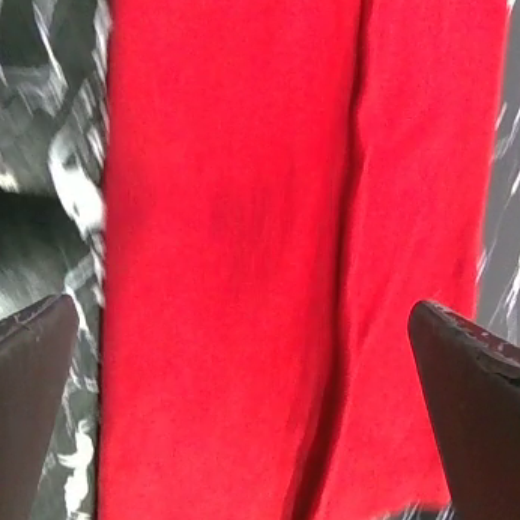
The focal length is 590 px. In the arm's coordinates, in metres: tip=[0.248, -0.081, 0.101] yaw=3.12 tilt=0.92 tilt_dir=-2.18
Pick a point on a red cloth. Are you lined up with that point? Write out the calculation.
Red cloth: pixel (310, 38)
Where the gripper would land, going straight down: (106, 263)
Error right in the picture ≈ 0.093 m
Error up in the picture ≈ 0.092 m
Picture right, in the arm's axes = (cos(yaw), sin(yaw)) = (cos(3.12), sin(3.12)) = (-1.000, 0.022)
Picture up, in the arm's axes = (-sin(yaw), cos(yaw)) = (-0.022, -1.000)
Move = error right * picture right + error up * picture up = 0.093 * (-1.000, 0.022) + 0.092 * (-0.022, -1.000) = (-0.095, -0.090) m
Goal = tip + move = (0.248, -0.081) + (-0.095, -0.090) = (0.153, -0.171) m
Length of the move = sqrt((-0.095)^2 + (-0.090)^2) = 0.131 m
Lined up (within 0.02 m)? 0.131 >= 0.02, so no
